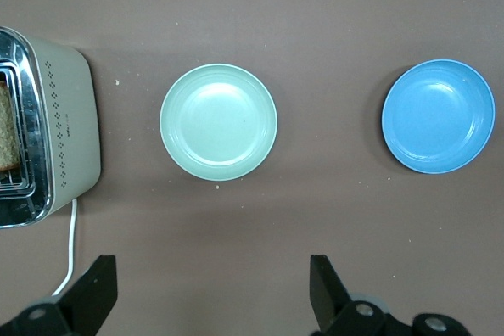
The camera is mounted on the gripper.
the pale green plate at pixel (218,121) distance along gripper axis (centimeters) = 41.3
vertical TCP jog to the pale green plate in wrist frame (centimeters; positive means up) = +5.4
